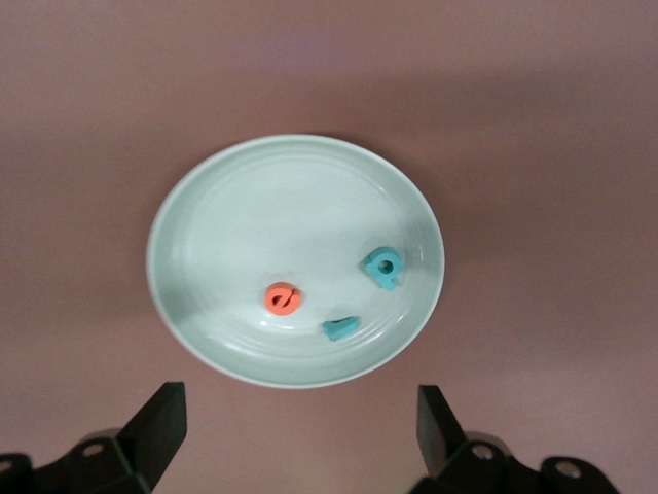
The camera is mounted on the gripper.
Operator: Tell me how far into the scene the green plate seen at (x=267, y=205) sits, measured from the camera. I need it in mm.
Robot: Roughly 266 millimeters
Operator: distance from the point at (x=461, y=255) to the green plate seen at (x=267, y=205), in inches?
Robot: Roughly 5.8 inches
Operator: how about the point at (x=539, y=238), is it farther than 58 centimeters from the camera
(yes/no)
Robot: No
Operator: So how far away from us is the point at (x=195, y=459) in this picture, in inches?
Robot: Roughly 15.2 inches
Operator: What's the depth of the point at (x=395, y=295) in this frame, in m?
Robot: Roughly 0.304 meters
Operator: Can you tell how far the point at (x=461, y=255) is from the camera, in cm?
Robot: Roughly 30.0 centimeters
